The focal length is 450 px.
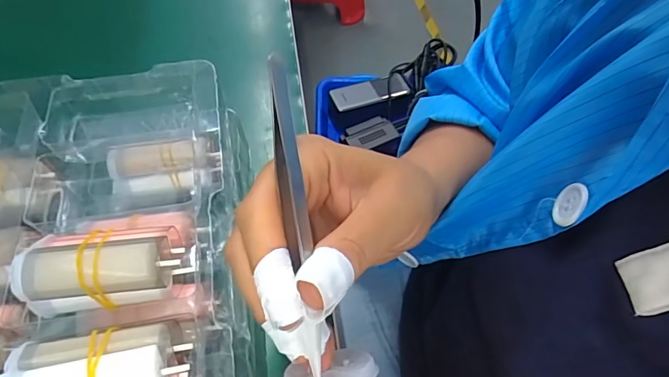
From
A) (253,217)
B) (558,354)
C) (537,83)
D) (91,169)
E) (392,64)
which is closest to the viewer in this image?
(253,217)

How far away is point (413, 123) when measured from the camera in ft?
1.049

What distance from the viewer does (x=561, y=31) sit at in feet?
0.769

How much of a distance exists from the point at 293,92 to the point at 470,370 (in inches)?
9.41

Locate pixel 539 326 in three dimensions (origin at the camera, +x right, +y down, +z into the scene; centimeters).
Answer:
(9.9, 6.7, 21.6)

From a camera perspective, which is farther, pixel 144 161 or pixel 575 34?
pixel 144 161

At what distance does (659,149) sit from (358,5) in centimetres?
152.2

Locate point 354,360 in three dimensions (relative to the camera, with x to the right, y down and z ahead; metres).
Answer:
(0.008, 0.069, 0.181)

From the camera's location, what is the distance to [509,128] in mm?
248

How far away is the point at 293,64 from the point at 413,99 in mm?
360

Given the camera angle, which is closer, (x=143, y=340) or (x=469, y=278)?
(x=143, y=340)

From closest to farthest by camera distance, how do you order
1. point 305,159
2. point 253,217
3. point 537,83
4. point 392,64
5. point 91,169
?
point 253,217, point 305,159, point 537,83, point 91,169, point 392,64

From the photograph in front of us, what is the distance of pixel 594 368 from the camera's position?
7.73 inches

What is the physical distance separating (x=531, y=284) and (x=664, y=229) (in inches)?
2.45

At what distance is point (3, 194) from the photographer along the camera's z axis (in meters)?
0.268

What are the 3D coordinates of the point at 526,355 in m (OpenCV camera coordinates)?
(0.095, 0.083, 0.222)

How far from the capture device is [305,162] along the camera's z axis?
0.182 m

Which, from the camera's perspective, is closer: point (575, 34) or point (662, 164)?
point (662, 164)

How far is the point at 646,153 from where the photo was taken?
16.4 centimetres

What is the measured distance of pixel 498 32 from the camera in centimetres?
32.1

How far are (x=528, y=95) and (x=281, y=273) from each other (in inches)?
6.44

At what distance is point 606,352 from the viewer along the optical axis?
19.3cm

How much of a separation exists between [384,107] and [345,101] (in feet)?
0.208
